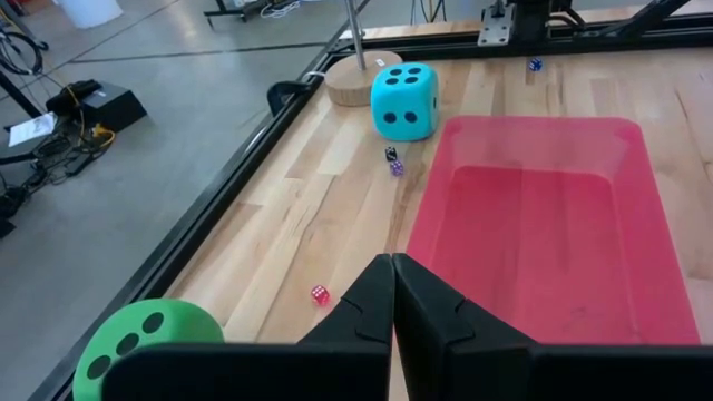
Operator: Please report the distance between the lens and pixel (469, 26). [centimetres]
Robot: 70.6 cm
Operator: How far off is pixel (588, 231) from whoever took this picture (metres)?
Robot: 0.347 m
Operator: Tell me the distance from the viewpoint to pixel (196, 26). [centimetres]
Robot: 445.8 cm
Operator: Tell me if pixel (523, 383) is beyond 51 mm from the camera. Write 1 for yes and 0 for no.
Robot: 0
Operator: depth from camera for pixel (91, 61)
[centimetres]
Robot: 425.1 cm
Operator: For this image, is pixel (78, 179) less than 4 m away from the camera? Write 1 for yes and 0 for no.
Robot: 1
